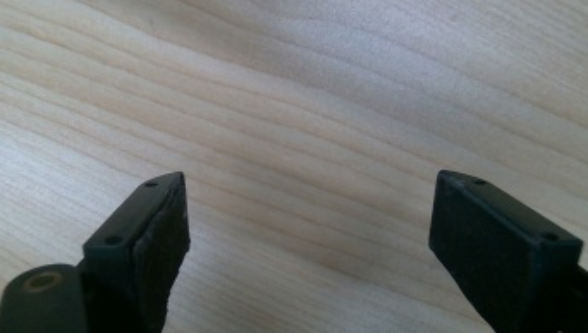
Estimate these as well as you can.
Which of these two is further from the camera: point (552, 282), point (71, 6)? Farther: point (71, 6)
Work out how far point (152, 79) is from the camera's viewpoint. Looks like 11.8 cm.
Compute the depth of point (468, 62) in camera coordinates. Estimated at 12.2 cm.
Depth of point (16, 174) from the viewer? Approximately 11.7 cm.
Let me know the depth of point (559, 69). The depth is 12.3 cm.
